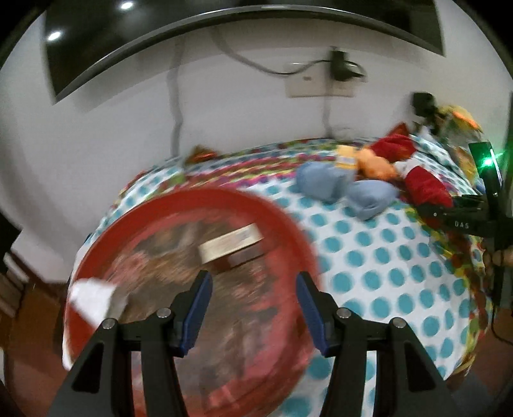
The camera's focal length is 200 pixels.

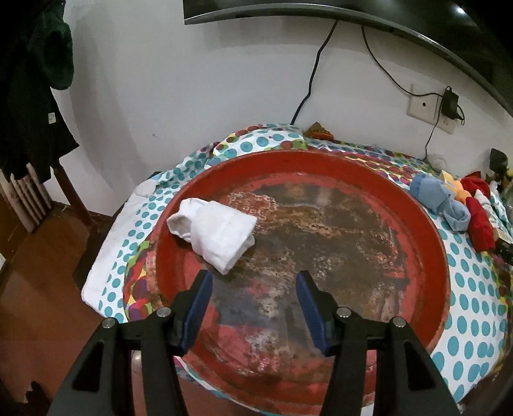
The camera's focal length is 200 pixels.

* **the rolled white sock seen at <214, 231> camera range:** 168 mm
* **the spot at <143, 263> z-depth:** 203 mm
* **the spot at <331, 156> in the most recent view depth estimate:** 284 mm
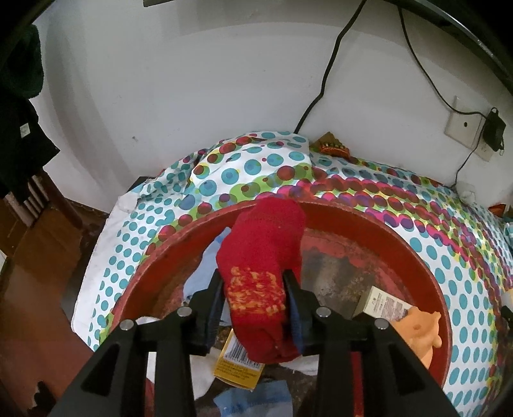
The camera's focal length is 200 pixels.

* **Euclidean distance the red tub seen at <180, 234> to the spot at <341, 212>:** 170 mm
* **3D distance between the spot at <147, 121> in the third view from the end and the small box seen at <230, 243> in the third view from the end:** 375 mm
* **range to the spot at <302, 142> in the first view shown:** 437 mm
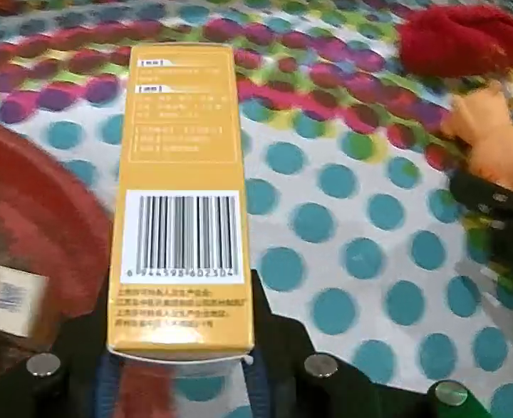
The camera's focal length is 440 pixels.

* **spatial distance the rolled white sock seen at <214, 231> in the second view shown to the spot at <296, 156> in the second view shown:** 200 mm
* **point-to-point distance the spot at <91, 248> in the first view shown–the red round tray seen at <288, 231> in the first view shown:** 294 mm
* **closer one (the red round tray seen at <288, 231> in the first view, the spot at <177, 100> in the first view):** the red round tray seen at <288, 231> in the first view
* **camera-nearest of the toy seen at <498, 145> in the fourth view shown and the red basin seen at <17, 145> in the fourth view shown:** the red basin
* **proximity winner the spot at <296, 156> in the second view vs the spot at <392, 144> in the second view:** the spot at <296, 156> in the second view
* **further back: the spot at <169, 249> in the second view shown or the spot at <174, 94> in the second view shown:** the spot at <174, 94> in the second view shown
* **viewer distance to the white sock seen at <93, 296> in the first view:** 158 mm
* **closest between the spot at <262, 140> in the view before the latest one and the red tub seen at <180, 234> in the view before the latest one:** the red tub seen at <180, 234> in the view before the latest one
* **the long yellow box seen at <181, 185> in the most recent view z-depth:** 96 mm
